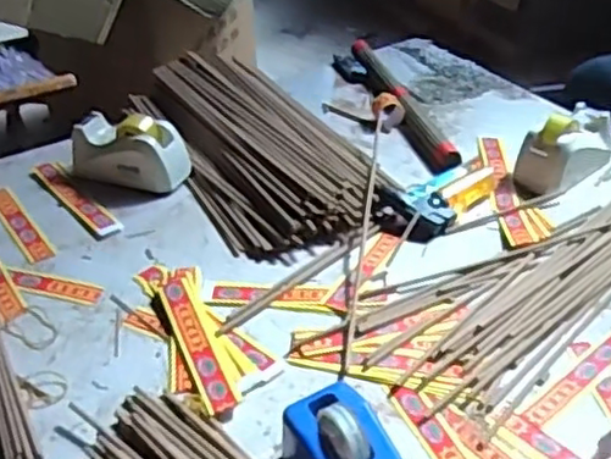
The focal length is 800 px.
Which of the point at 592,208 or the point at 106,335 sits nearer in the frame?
the point at 106,335

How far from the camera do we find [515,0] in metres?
1.950

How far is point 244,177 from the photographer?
0.788 metres

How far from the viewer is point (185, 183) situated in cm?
80.8

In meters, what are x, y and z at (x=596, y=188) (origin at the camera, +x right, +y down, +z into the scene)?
(0.292, -0.041, 0.795)

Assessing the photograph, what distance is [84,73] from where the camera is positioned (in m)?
1.479

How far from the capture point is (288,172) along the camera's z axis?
76.5cm

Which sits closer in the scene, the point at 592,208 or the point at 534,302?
the point at 534,302

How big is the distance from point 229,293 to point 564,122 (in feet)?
1.230

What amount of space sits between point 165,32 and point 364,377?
1.070m

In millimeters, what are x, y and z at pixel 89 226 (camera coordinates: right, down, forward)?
(-203, -3, 759)

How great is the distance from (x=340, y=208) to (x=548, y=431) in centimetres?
27.7

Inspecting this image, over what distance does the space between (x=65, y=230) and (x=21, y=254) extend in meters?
0.049

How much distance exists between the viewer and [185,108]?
0.909 meters

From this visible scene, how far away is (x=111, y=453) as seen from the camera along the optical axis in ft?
1.761

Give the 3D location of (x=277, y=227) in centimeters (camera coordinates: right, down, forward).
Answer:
(-2.5, -0.2, 72.2)

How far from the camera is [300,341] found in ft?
2.051

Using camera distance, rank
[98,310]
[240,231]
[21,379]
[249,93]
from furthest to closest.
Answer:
1. [249,93]
2. [240,231]
3. [98,310]
4. [21,379]

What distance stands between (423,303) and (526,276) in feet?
0.311

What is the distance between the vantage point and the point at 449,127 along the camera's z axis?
35.63 inches

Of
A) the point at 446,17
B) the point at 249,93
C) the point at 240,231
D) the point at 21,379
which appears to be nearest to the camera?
the point at 21,379

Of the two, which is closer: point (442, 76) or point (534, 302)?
point (534, 302)

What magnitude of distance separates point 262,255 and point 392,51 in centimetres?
46.2
